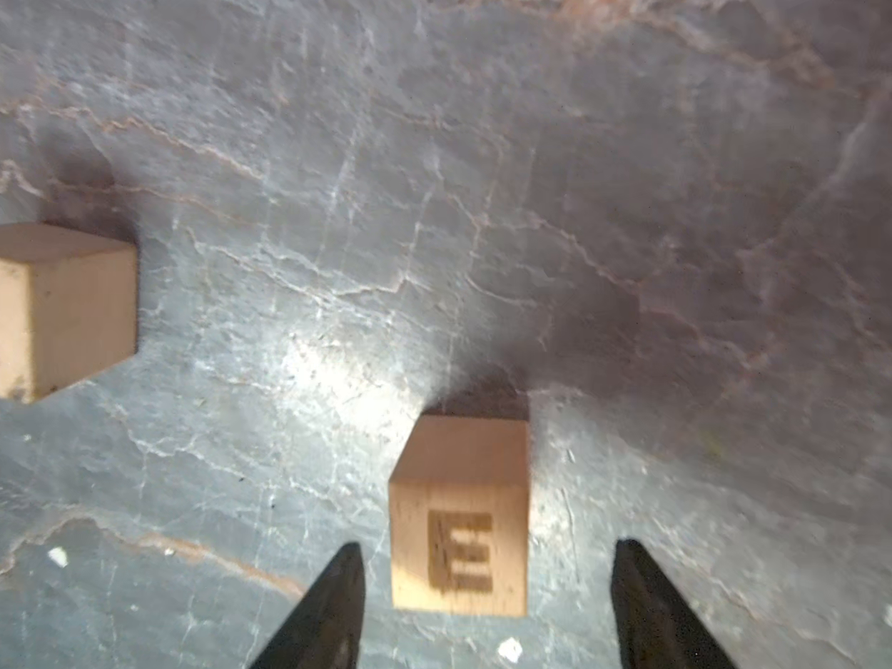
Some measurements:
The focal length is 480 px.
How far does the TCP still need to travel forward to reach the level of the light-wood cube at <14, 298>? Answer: roughly 0.030 metres
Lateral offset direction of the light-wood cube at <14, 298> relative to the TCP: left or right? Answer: left
